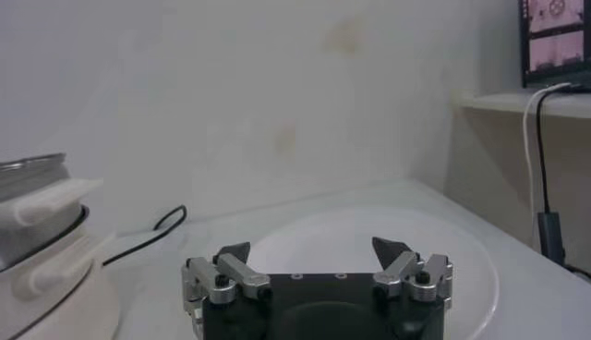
> Camera-wise, the surface at (177, 100) or the surface at (559, 114), which is closer?
The closer one is the surface at (559, 114).
> Find the depth of the surface at (73, 74).
Maybe 56.7cm.
> Hey, which is nearer the camera, the surface at (102, 103) or the surface at (288, 263)?
The surface at (288, 263) is closer to the camera.
> I'd like the distance from the camera to the surface at (145, 93).
The depth is 58.8cm.
> What's the camera's distance to the surface at (94, 186)?
It's about 31.2cm away.
> Distance of the surface at (559, 114) relative to the surface at (177, 100)?
It's about 64.7cm.
